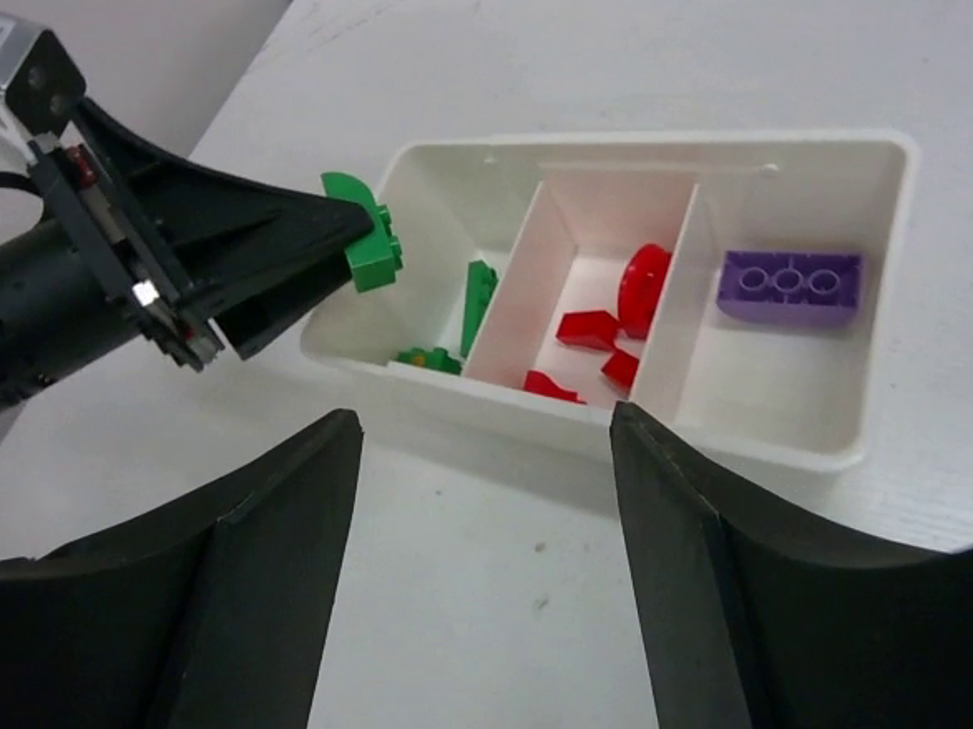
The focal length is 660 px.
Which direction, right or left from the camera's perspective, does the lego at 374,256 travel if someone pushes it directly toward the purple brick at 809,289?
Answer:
Right
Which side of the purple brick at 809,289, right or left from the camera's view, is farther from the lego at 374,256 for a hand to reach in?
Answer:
Right
